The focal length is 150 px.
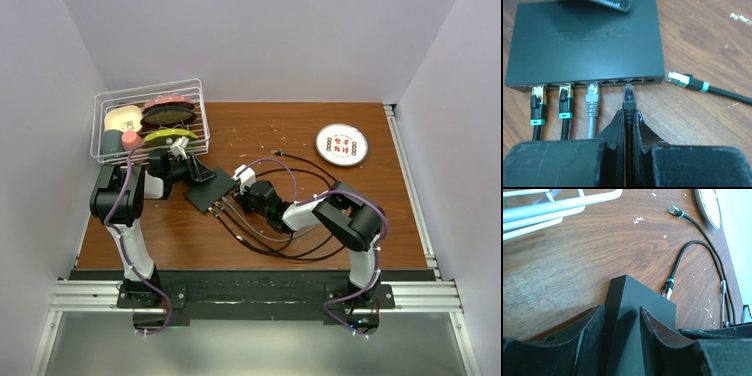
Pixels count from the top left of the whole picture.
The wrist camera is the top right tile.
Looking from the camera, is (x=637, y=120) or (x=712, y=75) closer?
(x=637, y=120)

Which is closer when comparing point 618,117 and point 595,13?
point 618,117

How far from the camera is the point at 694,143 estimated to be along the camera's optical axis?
152mm

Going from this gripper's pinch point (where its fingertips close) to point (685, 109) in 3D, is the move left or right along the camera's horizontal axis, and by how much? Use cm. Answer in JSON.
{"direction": "right", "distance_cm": 6.0}

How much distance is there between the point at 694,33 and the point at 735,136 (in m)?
0.123

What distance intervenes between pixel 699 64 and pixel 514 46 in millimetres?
202

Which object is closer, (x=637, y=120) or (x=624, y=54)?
(x=637, y=120)

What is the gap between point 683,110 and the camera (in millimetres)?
161

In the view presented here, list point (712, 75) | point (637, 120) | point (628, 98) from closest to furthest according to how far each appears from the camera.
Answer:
point (637, 120) → point (628, 98) → point (712, 75)

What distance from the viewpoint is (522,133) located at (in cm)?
16.1

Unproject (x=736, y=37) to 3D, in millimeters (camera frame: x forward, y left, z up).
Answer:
(180, -126, 70)

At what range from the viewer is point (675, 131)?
155 mm

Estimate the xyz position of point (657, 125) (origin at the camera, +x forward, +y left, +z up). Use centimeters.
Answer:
(15.8, -2.8, -3.0)

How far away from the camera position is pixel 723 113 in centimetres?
15.8

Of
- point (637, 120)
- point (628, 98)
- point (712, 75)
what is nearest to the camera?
point (637, 120)

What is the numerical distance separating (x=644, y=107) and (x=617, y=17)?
100 mm

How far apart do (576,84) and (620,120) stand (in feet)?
0.231

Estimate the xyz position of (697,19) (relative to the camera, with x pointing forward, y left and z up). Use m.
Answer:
(0.188, -0.083, 0.094)

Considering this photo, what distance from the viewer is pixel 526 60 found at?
0.509 ft

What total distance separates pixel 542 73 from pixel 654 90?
116 mm

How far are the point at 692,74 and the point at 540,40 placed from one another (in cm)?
16.8

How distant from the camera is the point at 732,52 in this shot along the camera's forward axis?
0.175m

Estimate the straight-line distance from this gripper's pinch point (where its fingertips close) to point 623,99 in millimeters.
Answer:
23

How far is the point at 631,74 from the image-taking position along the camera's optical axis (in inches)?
5.79

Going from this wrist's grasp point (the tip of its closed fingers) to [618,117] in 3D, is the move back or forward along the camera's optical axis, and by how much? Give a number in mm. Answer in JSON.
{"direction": "back", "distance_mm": 25}

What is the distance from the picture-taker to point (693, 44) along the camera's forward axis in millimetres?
179

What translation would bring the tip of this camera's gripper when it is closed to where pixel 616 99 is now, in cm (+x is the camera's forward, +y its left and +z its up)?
(1.7, 1.4, 1.4)
